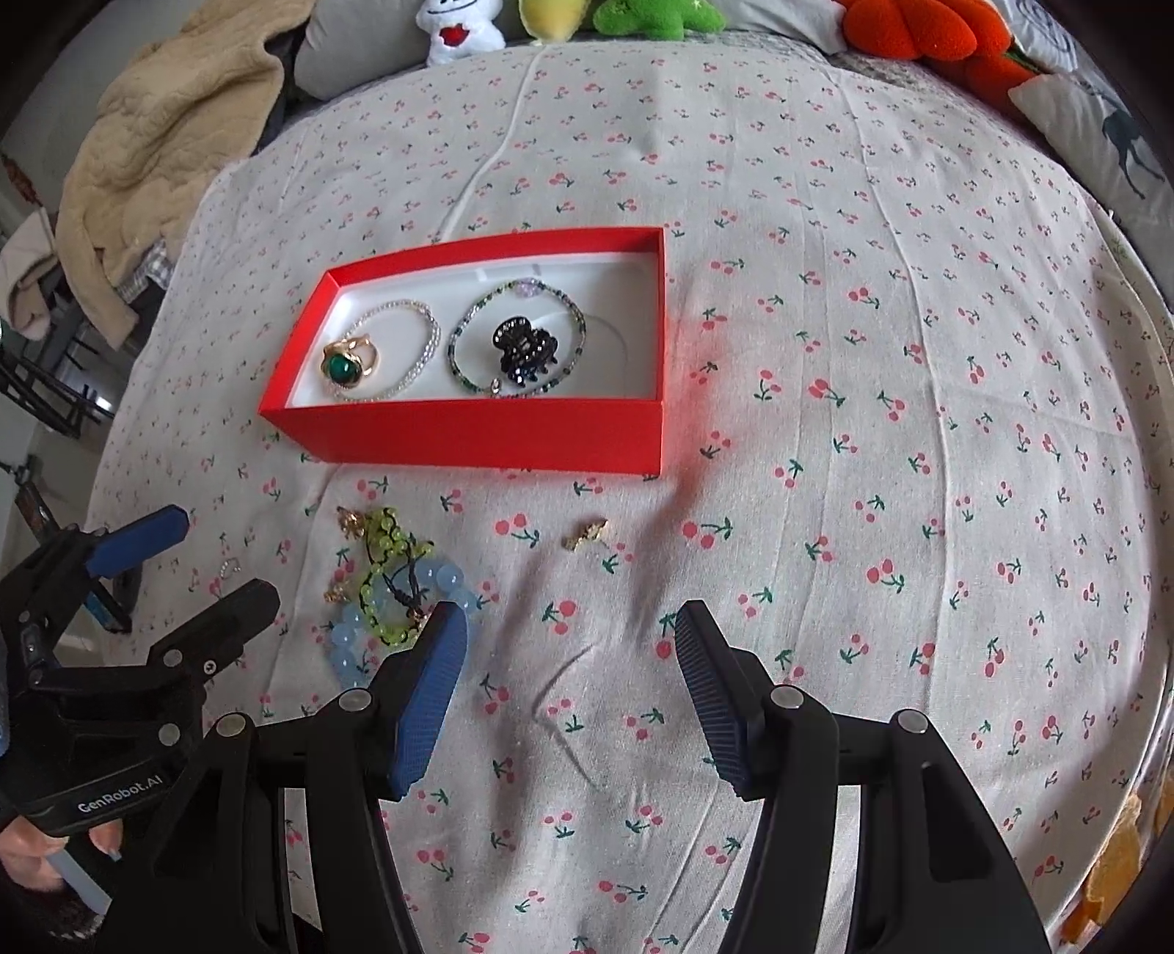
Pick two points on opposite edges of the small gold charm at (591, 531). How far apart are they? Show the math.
Actual size ≈ 2.0 cm
Endpoints: (563, 546), (607, 524)
Size in the image = √((607 - 563)² + (546 - 524)²) = 49 px
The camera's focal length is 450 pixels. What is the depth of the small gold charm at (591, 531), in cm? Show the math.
Distance from the camera = focal length × actual size / size in the image = 450 × 2.0 / 49 = 18.4 cm
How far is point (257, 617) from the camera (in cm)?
12.2
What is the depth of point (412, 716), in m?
0.073
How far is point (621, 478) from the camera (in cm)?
18.9
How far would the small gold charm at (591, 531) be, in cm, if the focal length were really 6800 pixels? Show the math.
Distance from the camera = focal length × actual size / size in the image = 6800 × 2.0 / 49 = 277.6 cm
